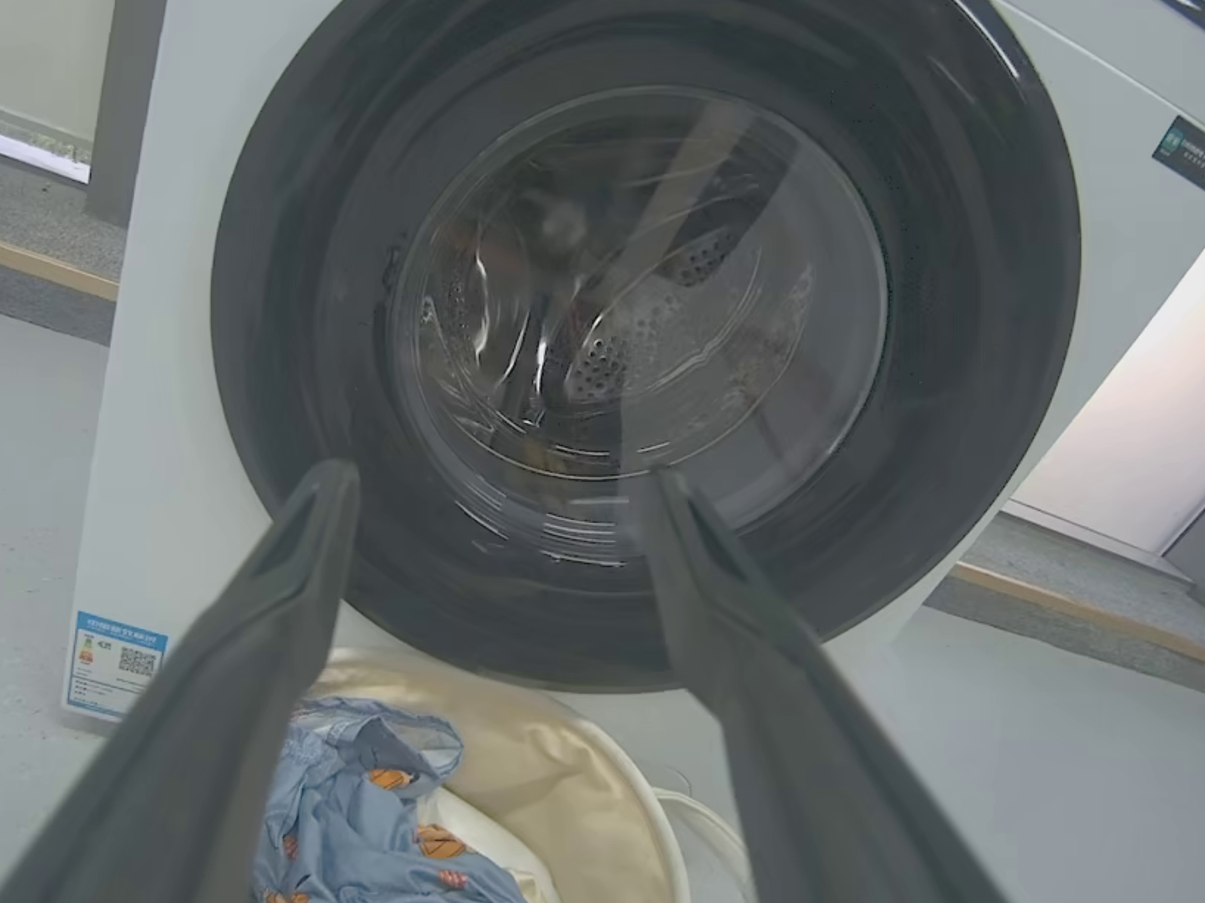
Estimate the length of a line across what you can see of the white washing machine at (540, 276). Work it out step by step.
Physical size ≈ 59.7 cm
Opposite edges: (133, 215), (1113, 364)
Size in pixels = √((1113 − 133)² + (364 − 215)²) = 991 px
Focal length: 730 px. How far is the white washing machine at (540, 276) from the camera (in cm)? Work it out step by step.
Depth = focal length × physical size ÷ size in pixels = 730 × 59.7 ÷ 991 = 44.0 cm
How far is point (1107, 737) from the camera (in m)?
1.25
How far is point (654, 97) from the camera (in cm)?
38.1
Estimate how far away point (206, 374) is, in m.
0.44
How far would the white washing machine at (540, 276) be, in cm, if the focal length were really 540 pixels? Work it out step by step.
Depth = focal length × physical size ÷ size in pixels = 540 × 59.7 ÷ 991 = 32.5 cm
